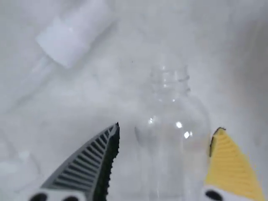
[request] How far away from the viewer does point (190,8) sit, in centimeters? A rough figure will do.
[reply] About 11 centimeters.
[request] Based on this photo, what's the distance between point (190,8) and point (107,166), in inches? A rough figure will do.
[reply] About 4 inches.
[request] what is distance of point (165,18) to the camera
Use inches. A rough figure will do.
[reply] About 4 inches.
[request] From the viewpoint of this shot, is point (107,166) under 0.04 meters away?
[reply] No.
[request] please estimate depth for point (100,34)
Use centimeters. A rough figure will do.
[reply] About 12 centimeters.
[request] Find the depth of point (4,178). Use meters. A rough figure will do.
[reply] About 0.17 meters.
